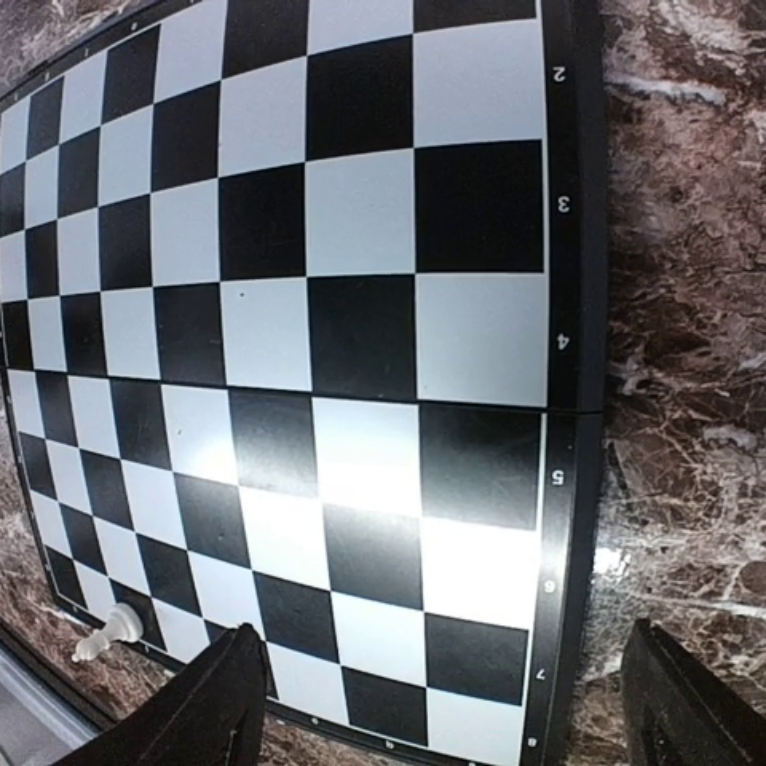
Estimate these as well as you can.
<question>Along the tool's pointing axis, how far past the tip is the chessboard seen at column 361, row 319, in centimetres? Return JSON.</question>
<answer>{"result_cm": 7.1}</answer>
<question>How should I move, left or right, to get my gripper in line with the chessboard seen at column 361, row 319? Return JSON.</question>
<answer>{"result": "left"}</answer>
